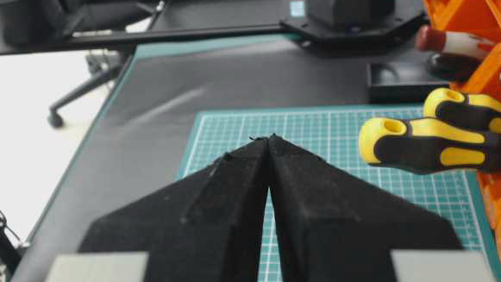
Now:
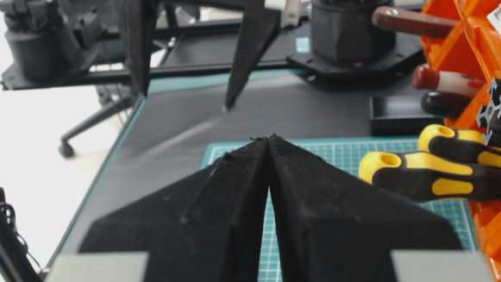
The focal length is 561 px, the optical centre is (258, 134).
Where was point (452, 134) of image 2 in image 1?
[461, 98]
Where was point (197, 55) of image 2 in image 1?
[187, 20]
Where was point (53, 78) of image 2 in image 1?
[35, 43]
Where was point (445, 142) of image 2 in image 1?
[453, 108]
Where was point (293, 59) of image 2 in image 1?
[287, 23]
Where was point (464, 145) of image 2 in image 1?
[474, 111]
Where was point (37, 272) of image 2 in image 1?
[16, 246]
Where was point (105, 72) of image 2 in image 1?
[90, 37]
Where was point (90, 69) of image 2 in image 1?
[75, 34]
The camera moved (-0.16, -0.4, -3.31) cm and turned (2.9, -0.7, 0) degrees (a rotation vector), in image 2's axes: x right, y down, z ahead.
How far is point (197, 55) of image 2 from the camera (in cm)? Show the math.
In image 1: (187, 20)
Lens distortion: small
Without the rotation = (187, 20) rotated by (-2.9, 0.7, 0) degrees = (195, 49)
Shift in y = 49 − 55 = -6 px, too small to triangulate
Depth by eye ≈ 85.2 cm
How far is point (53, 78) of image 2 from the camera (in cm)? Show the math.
In image 1: (35, 43)
Lens distortion: small
Without the rotation = (35, 43) rotated by (-2.9, 0.7, 0) degrees = (44, 72)
Shift in x = 44 − 53 = -9 px, too small to triangulate
Depth by eye ≈ 81.4 cm
